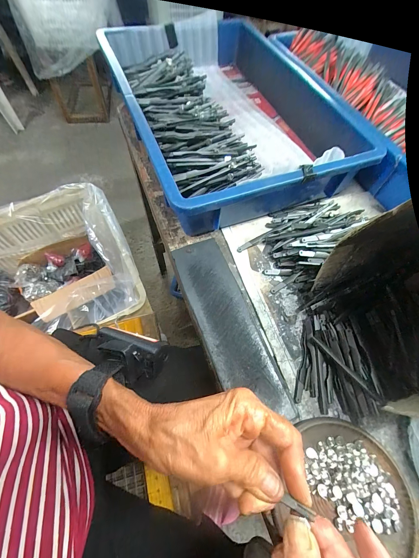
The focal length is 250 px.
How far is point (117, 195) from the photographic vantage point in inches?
45.23

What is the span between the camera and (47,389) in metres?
0.209

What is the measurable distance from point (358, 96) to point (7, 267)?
100.3 centimetres

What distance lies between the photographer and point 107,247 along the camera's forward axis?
0.746m

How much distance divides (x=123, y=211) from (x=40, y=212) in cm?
44.4

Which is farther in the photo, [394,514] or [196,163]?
[196,163]

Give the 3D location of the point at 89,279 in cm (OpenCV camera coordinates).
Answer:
(-36.0, 0.1, 74.6)

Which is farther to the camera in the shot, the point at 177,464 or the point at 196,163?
the point at 196,163

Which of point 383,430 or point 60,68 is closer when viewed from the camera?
point 383,430

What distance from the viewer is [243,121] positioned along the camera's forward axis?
1.426ft

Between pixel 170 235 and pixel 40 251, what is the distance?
684 mm

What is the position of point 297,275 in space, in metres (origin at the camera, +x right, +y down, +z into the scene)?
(0.106, -0.004, 0.304)

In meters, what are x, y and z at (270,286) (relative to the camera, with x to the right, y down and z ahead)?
(0.075, 0.008, 0.305)

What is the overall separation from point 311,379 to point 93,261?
2.737 feet

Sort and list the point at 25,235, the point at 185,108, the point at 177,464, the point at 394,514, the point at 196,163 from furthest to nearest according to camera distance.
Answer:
the point at 25,235, the point at 185,108, the point at 196,163, the point at 394,514, the point at 177,464

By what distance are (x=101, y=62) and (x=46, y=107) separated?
53.1 centimetres

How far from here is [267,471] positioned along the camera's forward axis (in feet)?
0.560

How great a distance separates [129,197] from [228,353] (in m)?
1.039

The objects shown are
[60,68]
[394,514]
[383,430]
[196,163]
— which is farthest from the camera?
[60,68]

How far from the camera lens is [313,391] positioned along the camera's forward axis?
25.2 cm

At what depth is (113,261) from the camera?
0.769 meters

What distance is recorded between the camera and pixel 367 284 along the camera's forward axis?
27.3cm

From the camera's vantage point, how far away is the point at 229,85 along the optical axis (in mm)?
473
